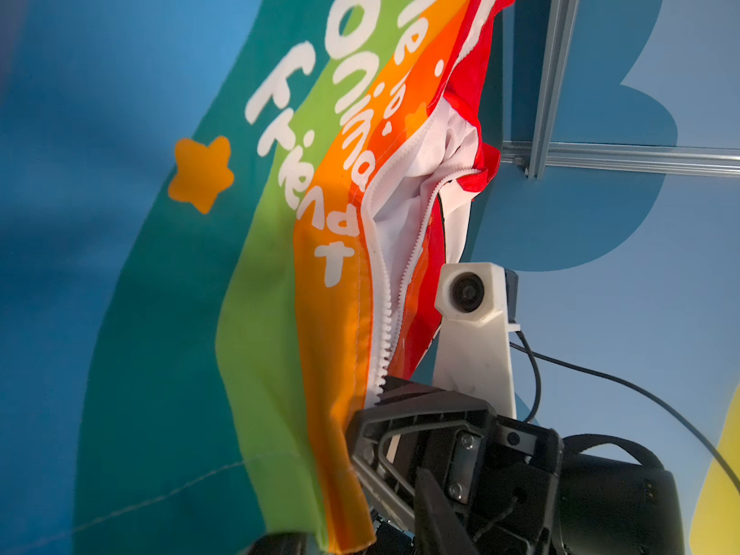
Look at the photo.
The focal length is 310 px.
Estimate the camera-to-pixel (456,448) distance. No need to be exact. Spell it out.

one hundred thirty-six millimetres

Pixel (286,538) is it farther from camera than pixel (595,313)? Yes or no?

no

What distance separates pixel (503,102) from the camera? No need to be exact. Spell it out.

six hundred three millimetres

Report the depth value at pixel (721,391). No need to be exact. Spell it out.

five hundred thirty-four millimetres

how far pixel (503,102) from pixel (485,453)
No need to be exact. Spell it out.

six hundred twenty-four millimetres

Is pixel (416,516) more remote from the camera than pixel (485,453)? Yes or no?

no

